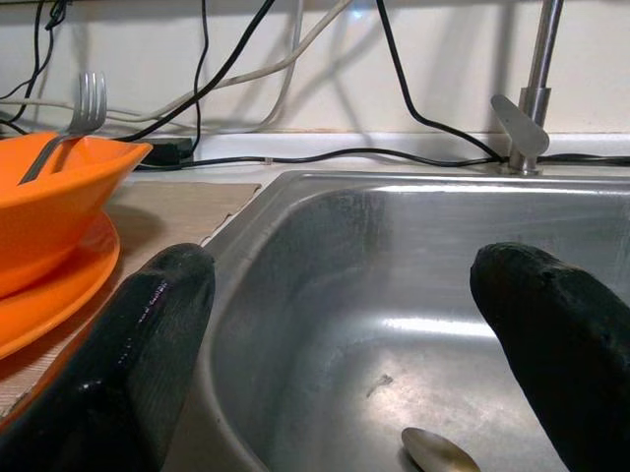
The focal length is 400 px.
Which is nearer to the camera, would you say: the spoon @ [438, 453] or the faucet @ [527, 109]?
spoon
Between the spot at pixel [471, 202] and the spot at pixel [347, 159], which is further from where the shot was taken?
spot at pixel [347, 159]
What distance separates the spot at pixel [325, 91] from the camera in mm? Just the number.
490
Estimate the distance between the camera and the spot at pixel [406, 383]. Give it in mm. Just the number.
387
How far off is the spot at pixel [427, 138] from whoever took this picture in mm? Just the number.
483
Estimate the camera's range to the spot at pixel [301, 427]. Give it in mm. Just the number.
326
